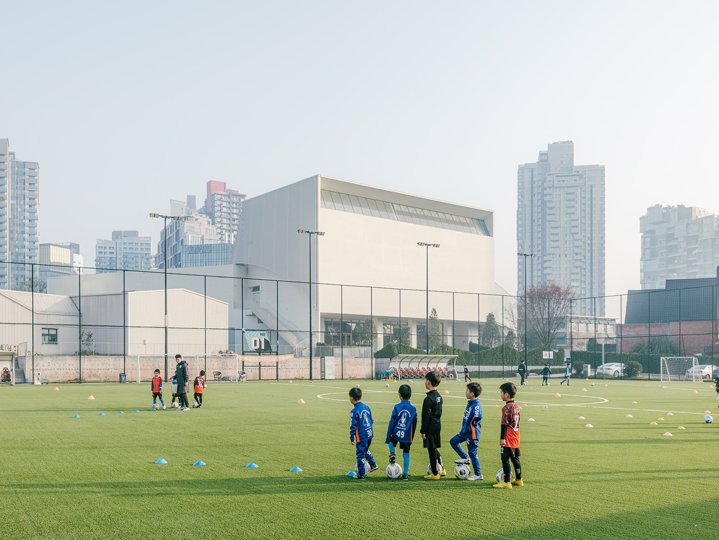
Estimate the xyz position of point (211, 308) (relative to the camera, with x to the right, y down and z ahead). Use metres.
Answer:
(-14.18, 3.70, 64.96)

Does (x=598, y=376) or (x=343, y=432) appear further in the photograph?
(x=598, y=376)

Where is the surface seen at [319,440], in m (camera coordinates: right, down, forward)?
(-0.77, 3.30, 13.17)

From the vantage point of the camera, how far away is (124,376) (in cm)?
4239

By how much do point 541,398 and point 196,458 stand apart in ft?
67.5

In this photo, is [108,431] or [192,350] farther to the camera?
[192,350]

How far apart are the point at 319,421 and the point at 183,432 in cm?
399

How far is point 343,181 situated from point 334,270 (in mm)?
10252

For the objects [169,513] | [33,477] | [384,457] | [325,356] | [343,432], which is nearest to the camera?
[169,513]

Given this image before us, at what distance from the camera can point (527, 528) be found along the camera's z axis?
6497 mm

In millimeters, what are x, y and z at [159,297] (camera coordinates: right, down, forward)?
(-17909, 2450, 60768)

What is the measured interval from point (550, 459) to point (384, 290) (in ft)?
223

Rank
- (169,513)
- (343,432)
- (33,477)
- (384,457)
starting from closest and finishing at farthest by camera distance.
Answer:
(169,513), (33,477), (384,457), (343,432)

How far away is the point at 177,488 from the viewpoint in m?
8.37

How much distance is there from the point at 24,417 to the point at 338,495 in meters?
12.9

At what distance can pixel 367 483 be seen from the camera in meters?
8.79

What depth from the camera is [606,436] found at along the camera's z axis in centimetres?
1438

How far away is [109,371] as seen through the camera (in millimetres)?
44858

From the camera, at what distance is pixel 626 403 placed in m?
25.6

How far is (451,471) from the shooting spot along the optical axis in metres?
9.90

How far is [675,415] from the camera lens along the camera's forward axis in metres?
20.1

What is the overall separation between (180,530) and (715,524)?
17.0 feet

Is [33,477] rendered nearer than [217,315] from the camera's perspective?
Yes
